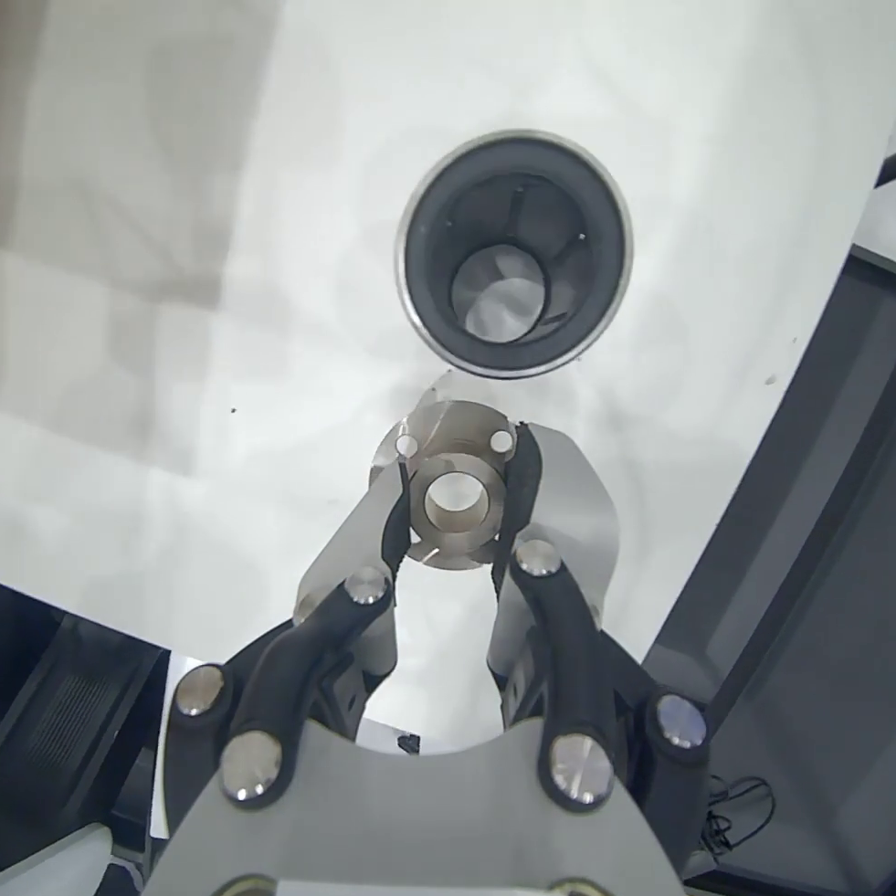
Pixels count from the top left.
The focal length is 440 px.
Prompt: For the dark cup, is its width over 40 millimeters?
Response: Yes

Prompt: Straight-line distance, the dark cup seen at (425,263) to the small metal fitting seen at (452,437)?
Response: 47 millimeters

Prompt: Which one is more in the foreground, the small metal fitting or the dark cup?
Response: The dark cup

